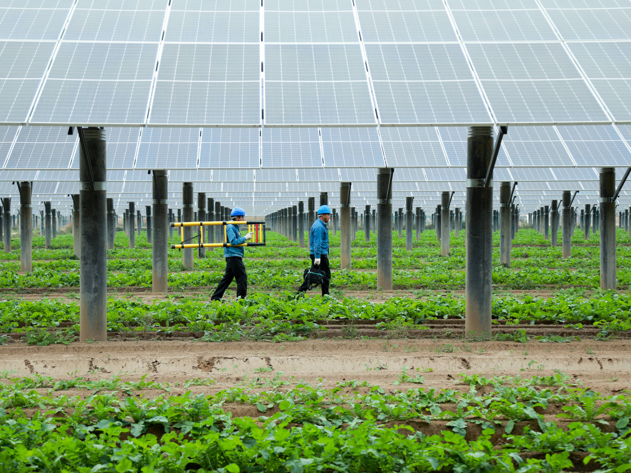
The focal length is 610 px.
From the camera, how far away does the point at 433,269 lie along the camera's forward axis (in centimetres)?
2014

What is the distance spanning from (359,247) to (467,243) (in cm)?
2702

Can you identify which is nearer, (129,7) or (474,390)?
(474,390)

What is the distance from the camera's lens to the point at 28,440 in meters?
4.92

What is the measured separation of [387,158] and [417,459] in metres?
12.9

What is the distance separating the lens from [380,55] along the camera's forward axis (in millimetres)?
10796

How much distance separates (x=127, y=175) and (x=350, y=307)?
56.0ft

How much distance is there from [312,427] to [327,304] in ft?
19.0

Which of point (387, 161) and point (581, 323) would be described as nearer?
point (581, 323)

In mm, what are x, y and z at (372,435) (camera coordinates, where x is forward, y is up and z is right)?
(4998, -1626, 464)

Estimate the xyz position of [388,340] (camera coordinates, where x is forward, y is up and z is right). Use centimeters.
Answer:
(961, -163, 115)

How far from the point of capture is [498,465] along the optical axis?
183 inches

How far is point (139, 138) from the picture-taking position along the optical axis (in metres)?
18.1

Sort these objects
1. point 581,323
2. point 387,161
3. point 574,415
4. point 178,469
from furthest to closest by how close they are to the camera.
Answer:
point 387,161 → point 581,323 → point 574,415 → point 178,469

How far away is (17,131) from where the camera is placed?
1791cm

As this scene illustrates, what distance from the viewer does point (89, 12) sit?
37.6 ft

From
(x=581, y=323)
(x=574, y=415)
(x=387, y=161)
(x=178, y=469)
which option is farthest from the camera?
(x=387, y=161)

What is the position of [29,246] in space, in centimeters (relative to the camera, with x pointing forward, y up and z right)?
(2141, -35, -1009)

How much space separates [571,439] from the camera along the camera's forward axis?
5090 millimetres

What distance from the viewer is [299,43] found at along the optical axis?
11168 mm

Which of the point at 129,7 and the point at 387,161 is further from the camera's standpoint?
the point at 387,161

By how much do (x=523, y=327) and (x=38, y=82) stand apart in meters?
8.69

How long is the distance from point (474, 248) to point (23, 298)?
11.3 metres
